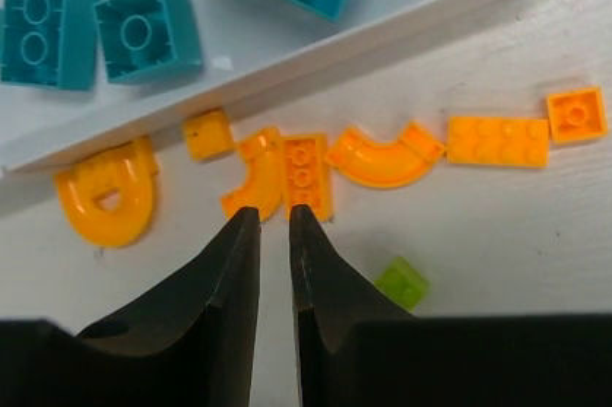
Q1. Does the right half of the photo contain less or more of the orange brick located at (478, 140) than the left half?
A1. more

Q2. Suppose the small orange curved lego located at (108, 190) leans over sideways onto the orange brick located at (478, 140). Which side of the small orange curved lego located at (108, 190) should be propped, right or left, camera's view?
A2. right

